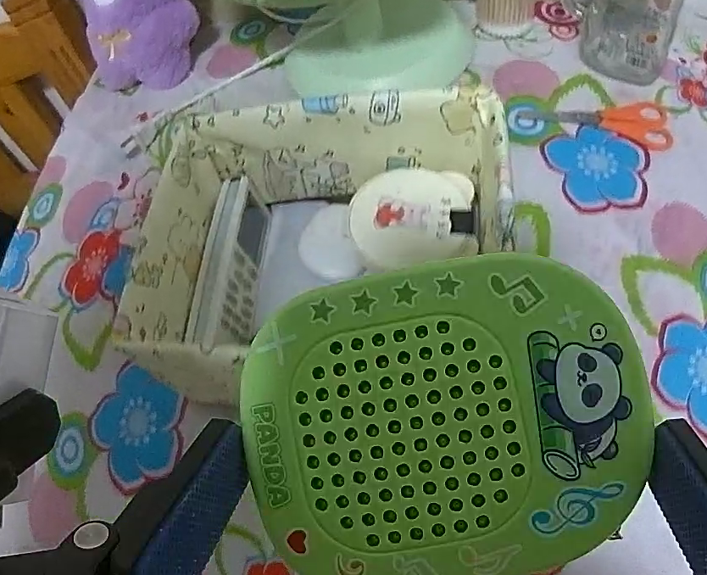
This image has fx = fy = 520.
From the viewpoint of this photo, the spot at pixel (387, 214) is 12 in away.
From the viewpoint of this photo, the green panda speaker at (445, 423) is 4 in away.
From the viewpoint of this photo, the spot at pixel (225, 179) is 14 in away.
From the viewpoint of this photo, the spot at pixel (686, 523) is 3 in away.
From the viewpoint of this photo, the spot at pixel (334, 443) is 4 in away.
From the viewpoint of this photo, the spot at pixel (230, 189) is 13 in away.
